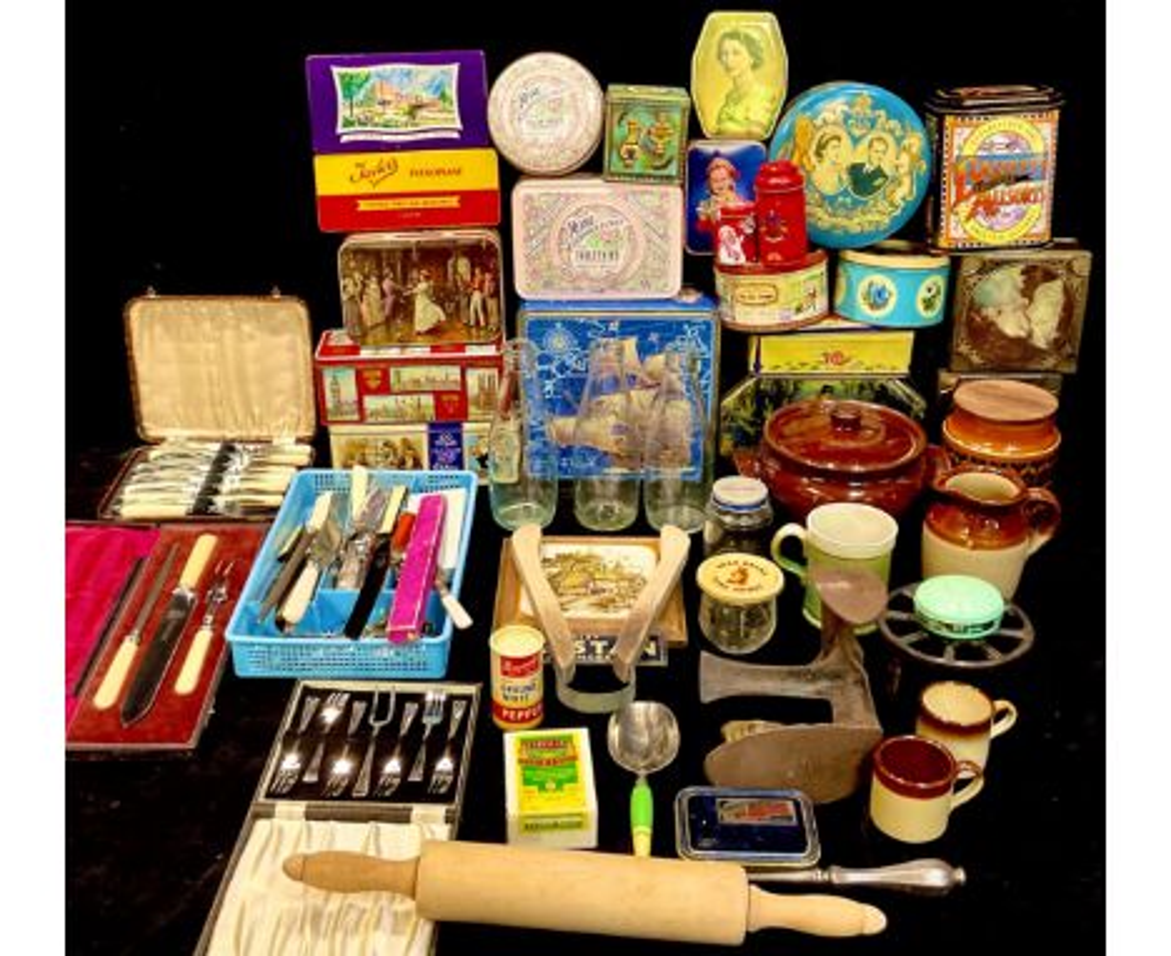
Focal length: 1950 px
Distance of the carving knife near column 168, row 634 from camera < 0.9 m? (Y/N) N
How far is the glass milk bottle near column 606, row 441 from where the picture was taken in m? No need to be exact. ~2.1 m
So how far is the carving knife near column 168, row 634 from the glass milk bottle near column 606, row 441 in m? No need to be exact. ~0.5 m
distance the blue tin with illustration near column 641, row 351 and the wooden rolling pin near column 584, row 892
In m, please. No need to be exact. ~0.7 m
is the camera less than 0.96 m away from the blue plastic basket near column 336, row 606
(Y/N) N
